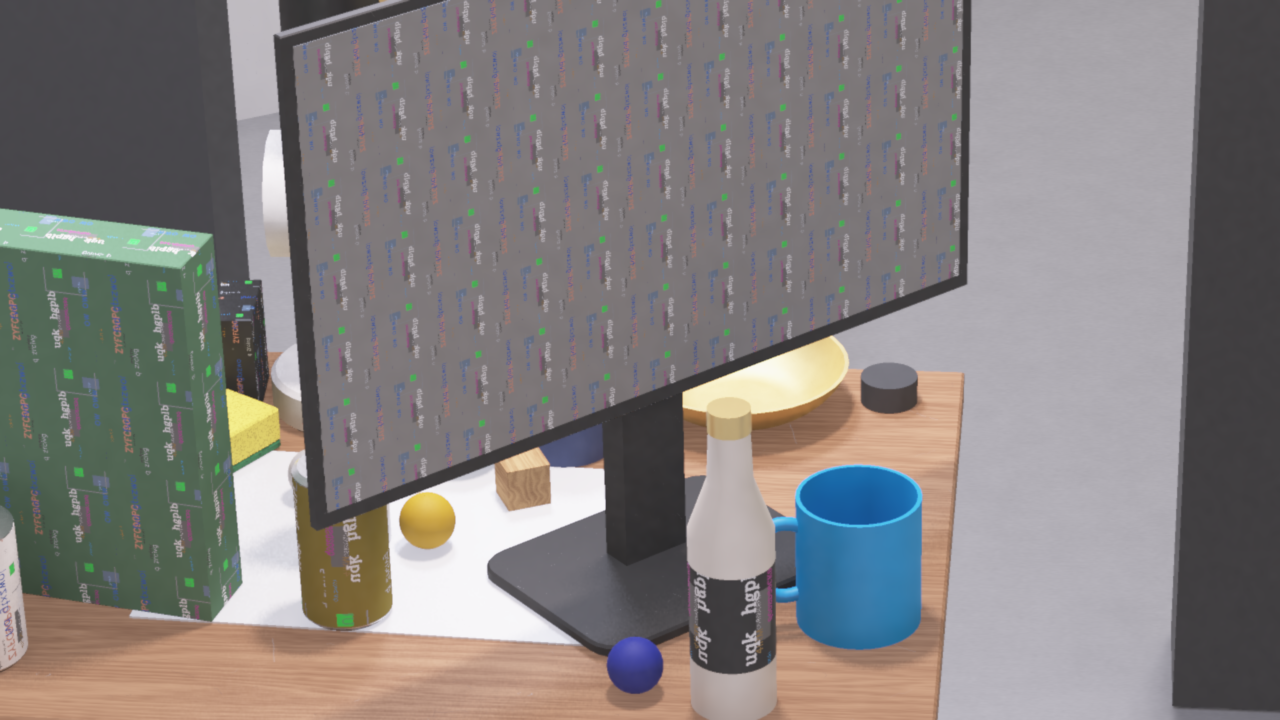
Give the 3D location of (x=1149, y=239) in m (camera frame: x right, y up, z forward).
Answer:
(0.685, 0.162, 5.132)

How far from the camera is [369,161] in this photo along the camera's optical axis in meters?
2.50

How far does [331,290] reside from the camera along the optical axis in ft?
8.28

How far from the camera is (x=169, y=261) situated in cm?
264.0

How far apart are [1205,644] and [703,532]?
5.273 feet

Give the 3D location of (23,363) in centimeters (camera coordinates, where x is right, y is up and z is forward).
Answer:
(-43.7, -0.2, 271.0)

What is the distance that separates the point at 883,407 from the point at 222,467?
56.4 cm

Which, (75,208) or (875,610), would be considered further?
(75,208)

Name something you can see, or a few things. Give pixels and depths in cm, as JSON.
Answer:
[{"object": "ball", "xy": [427, 520], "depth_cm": 282.1}, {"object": "cap", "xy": [889, 388], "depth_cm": 301.0}]

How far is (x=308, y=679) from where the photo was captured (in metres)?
2.69

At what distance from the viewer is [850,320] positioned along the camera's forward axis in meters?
2.83

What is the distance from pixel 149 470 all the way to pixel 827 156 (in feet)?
1.76

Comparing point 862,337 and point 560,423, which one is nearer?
point 560,423

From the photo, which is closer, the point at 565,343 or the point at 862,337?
the point at 565,343

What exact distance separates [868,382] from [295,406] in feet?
1.49

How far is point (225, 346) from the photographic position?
9.876ft

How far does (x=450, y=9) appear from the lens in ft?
8.20

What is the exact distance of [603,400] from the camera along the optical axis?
2710 millimetres
